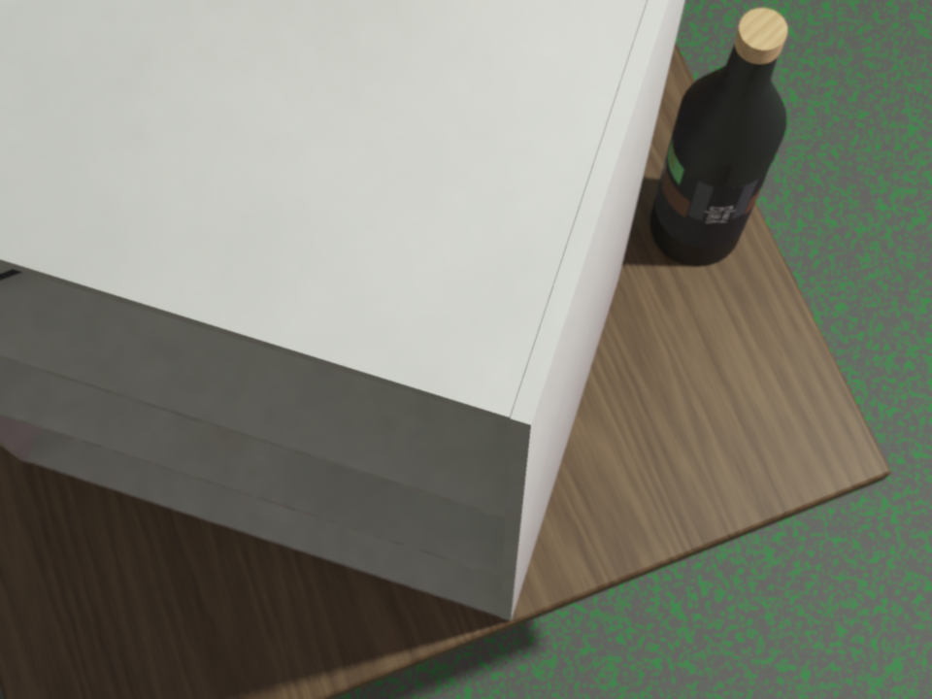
> Work out how much farther the bottle at (721, 148) lies from the camera than the spot at (273, 341) does.
41.7 centimeters.
> Now determine: the spot at (83, 11) or the spot at (655, 220), which is farther from the camera?
The spot at (655, 220).
> How far apart are the spot at (655, 220) and the bottle at (721, 148) in real space, point to point?
17.2 centimeters.
